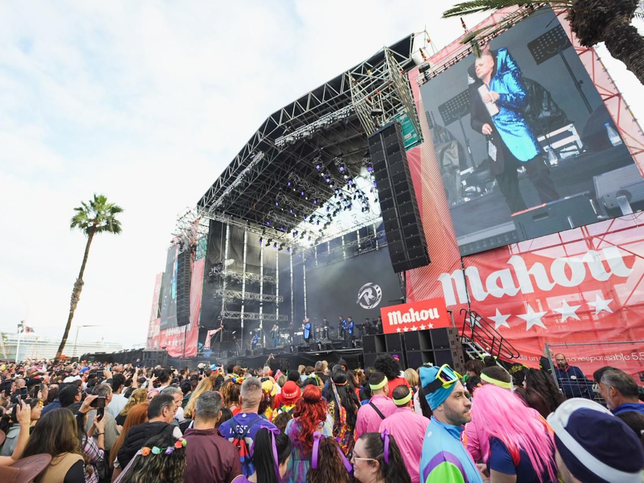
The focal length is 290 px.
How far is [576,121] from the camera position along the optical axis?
9298 millimetres

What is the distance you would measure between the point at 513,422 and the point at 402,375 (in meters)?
3.52

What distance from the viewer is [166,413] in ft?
8.42

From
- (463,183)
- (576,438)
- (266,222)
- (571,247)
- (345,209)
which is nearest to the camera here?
(576,438)

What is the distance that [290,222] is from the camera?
25.6 metres

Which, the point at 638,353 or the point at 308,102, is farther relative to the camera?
the point at 308,102

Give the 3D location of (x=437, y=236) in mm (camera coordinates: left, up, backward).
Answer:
(-4756, 202, -12124)

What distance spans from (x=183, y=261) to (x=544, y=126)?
83.2 feet

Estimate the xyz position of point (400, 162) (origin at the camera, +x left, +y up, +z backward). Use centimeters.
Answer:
(-337, 340, -1266)

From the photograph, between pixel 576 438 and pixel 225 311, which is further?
pixel 225 311

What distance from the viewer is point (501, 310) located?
32.8ft

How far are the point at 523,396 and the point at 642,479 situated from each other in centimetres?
251

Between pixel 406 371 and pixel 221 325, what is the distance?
2027cm

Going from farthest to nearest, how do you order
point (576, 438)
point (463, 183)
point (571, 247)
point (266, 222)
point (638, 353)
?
point (266, 222) > point (463, 183) > point (571, 247) > point (638, 353) > point (576, 438)

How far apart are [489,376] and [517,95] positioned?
11659 mm

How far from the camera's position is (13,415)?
3291 millimetres

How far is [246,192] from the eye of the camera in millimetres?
21946

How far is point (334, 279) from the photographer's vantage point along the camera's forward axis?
22087 mm

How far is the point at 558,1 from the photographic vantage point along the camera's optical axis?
6854 millimetres

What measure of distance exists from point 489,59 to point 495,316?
977cm

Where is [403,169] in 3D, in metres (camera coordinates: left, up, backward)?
(-3.46, 3.07, -12.51)

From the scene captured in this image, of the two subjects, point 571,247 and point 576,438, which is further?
point 571,247

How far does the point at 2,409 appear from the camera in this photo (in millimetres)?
3110
